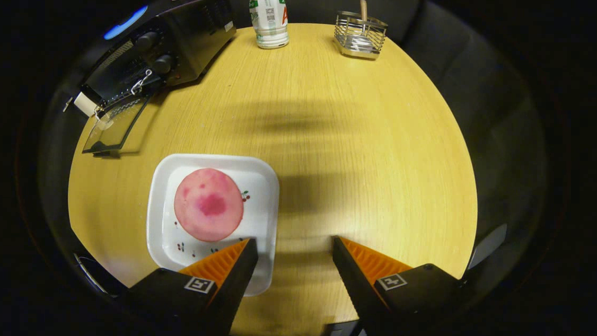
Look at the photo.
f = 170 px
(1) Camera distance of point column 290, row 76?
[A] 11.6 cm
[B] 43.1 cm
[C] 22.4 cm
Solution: [C] 22.4 cm
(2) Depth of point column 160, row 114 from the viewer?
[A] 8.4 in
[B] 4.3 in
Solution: [A] 8.4 in
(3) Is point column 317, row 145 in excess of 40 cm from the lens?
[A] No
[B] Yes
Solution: [A] No
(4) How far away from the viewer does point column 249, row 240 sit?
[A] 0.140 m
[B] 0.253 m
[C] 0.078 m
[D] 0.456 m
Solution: [A] 0.140 m
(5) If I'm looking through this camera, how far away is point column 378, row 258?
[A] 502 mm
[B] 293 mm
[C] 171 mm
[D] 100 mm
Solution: [D] 100 mm
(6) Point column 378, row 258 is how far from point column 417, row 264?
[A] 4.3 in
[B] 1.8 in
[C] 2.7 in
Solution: [A] 4.3 in
